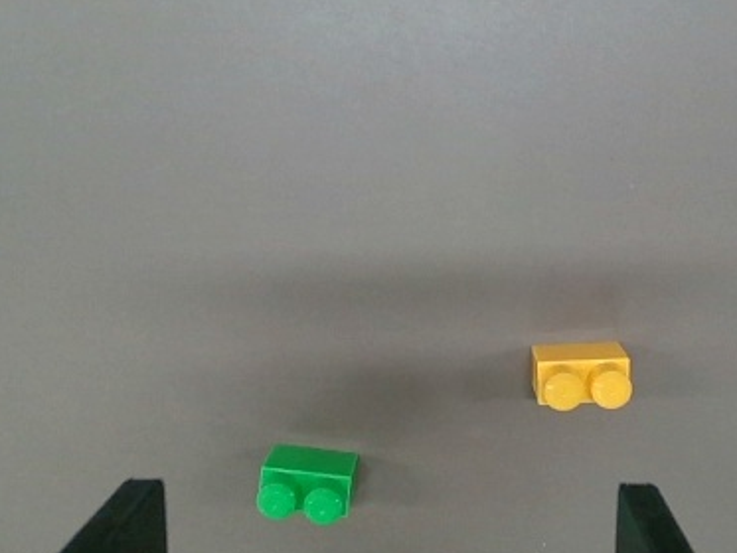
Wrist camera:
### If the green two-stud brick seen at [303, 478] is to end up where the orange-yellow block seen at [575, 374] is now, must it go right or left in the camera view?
right

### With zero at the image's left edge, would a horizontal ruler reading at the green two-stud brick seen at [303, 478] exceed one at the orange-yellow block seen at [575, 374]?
no

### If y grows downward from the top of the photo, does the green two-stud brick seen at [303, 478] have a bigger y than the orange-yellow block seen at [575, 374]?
yes

